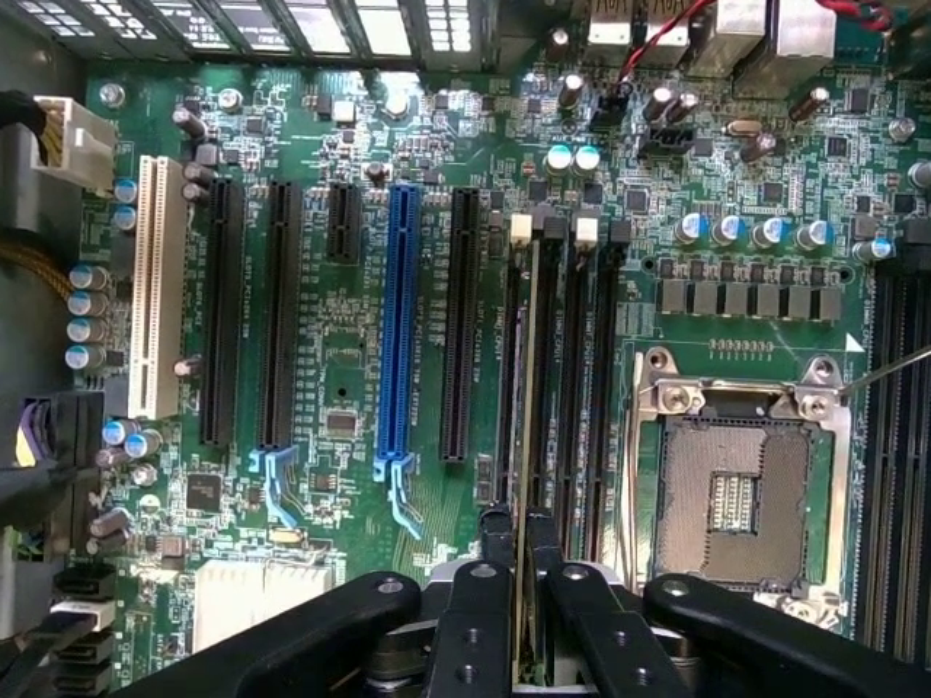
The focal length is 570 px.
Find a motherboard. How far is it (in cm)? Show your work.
Position in the image: (402, 301)
Opposite edges: (78, 375), (866, 354)
Span in pixels = √((866 − 78)² + (375 − 354)²) = 788 px
Real span ≈ 27.2 cm
Depth = focal length × real span ÷ span in pixels = 570 × 27.2 ÷ 788 = 19.7 cm
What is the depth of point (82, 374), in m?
0.199
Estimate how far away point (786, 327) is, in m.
0.192
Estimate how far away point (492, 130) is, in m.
0.195
